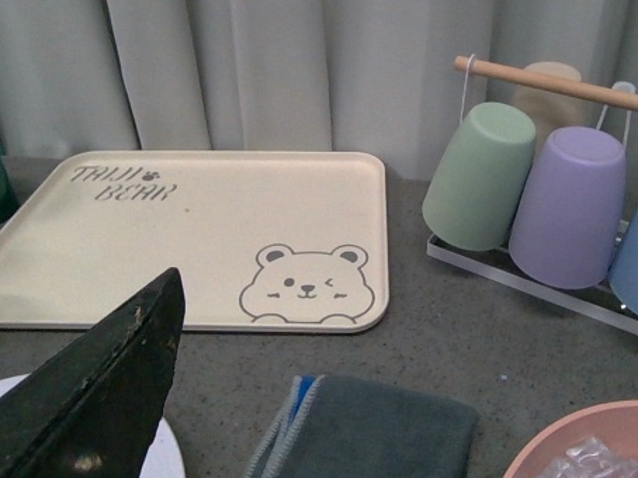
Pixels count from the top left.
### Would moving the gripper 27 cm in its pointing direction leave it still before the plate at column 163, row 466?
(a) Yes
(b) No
(b)

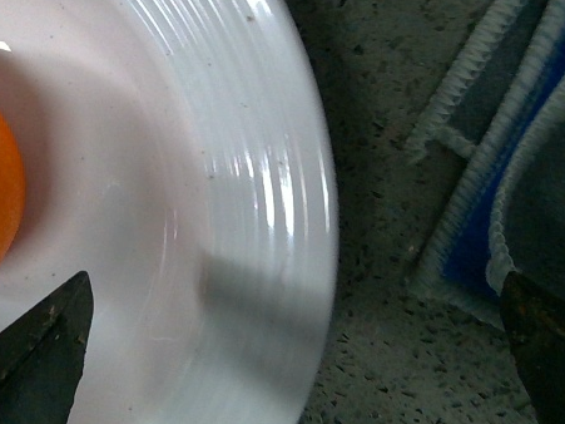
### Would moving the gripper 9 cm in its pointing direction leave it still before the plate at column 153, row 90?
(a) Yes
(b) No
(b)

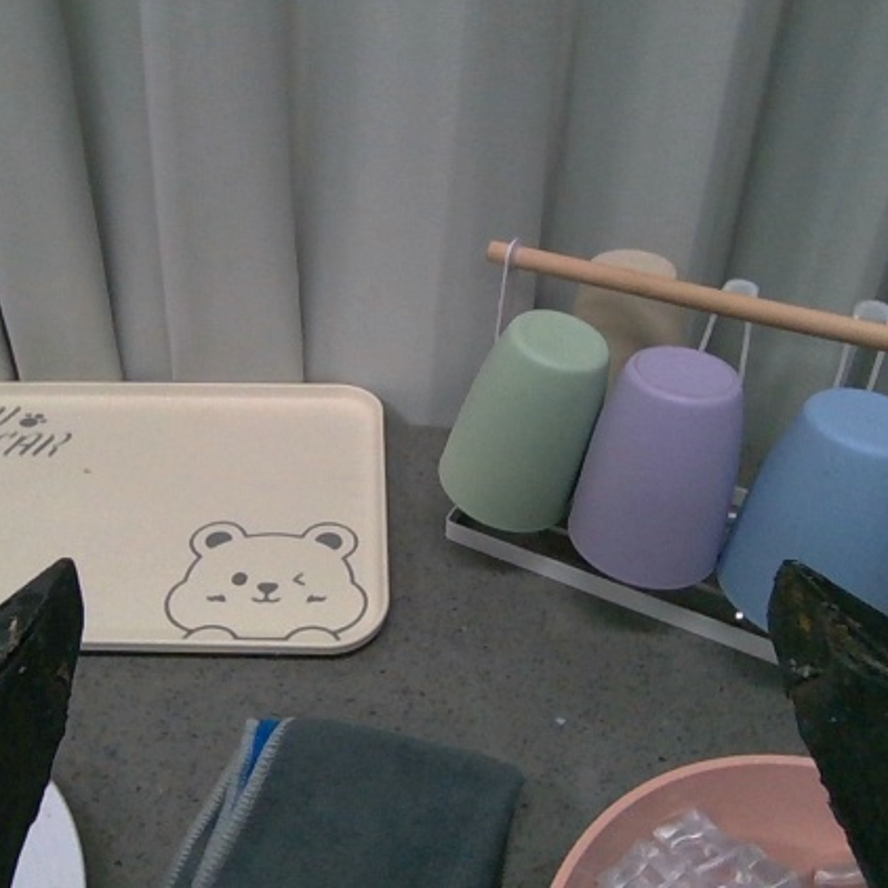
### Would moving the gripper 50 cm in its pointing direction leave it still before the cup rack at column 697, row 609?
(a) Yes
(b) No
(b)

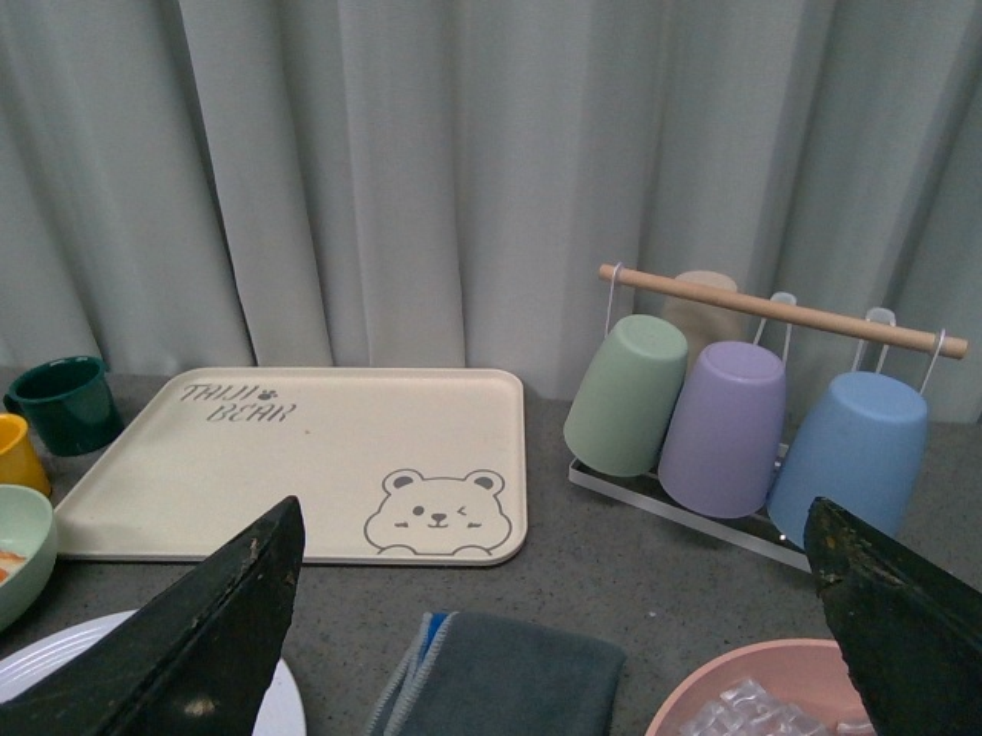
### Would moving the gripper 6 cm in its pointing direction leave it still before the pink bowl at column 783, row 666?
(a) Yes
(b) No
(a)

